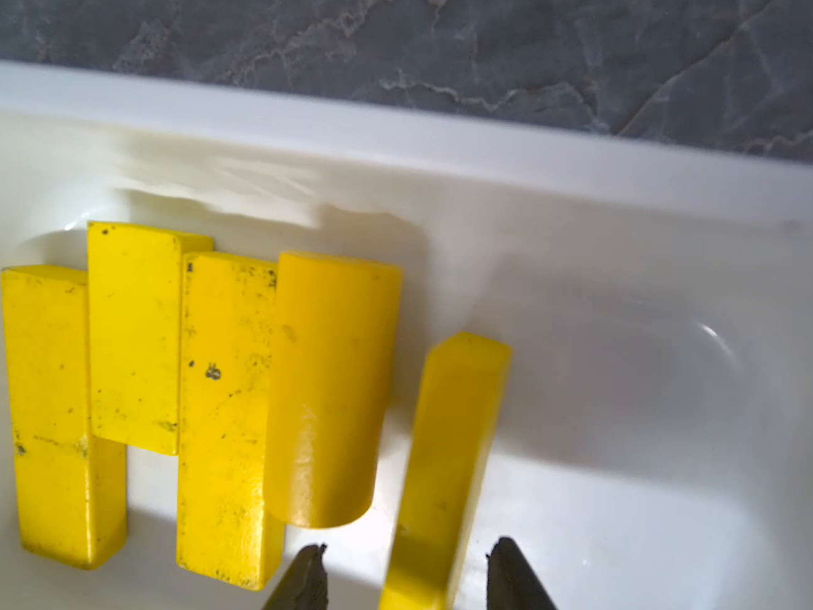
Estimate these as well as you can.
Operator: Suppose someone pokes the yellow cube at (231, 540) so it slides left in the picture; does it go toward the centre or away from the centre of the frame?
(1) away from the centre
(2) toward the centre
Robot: 1
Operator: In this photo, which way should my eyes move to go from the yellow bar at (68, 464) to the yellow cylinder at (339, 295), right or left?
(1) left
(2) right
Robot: 2
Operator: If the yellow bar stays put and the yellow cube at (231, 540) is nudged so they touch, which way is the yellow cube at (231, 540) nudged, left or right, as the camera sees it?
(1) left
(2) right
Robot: 1
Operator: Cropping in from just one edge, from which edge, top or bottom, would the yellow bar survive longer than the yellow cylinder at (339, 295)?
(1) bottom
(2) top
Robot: 2
